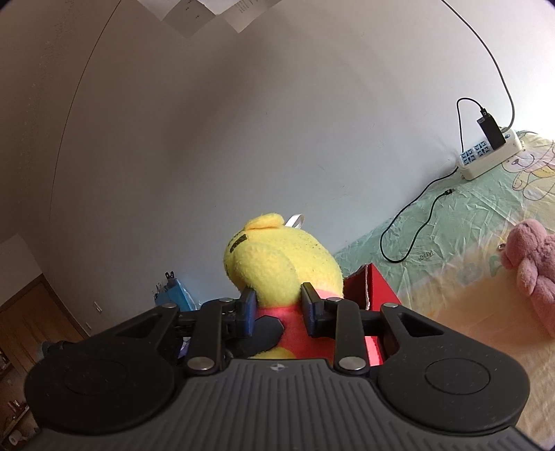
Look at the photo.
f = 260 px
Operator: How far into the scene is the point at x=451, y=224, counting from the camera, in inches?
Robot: 15.9 inches
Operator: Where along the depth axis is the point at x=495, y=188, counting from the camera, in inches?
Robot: 14.0 inches
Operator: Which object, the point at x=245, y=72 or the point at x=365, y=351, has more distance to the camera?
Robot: The point at x=245, y=72
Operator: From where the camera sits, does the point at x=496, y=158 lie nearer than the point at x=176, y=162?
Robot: Yes
